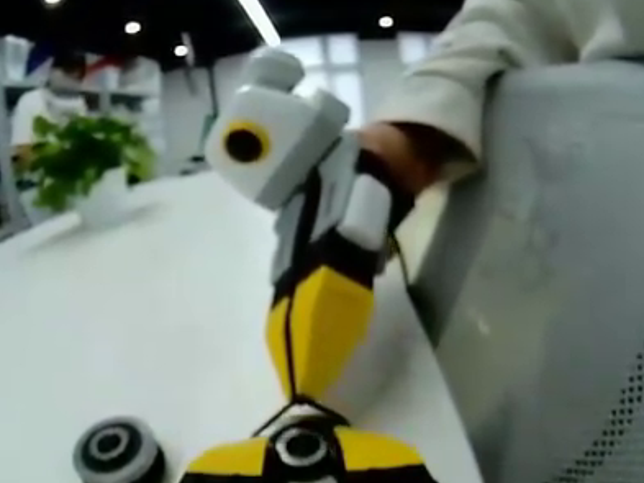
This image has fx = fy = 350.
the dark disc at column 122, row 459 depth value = 10.2 cm.
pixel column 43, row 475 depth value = 10.0 cm.
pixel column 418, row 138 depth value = 23.7 cm.
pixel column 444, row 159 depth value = 24.3 cm.
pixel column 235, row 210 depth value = 66.5 cm.
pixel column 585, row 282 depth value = 13.7 cm.
